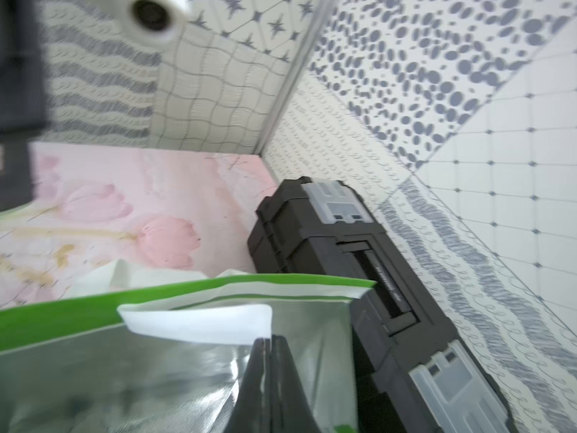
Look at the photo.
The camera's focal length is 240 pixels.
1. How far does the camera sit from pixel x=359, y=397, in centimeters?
28.2 cm
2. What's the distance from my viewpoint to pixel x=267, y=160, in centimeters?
78.7 cm
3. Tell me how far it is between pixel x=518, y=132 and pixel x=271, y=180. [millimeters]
501 mm
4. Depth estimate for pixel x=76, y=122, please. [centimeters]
45.9 cm
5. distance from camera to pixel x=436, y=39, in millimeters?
434 mm
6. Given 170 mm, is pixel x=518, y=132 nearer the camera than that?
no
